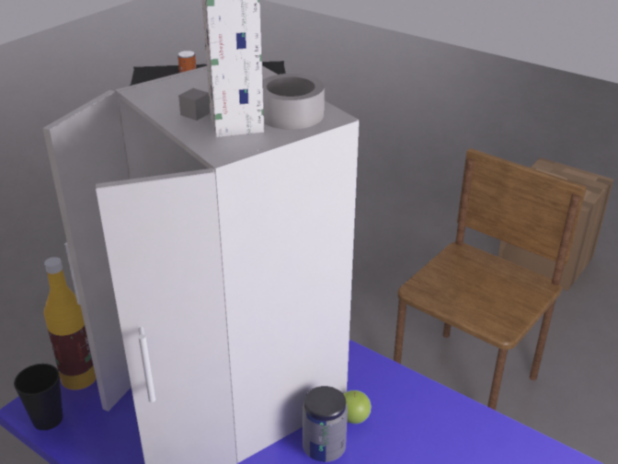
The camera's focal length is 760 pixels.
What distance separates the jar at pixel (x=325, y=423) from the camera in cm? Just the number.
135

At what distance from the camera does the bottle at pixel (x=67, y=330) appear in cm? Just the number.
147

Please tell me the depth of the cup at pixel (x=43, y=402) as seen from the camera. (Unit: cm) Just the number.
141

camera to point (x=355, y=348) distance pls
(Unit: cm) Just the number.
166

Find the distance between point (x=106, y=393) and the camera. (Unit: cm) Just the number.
148

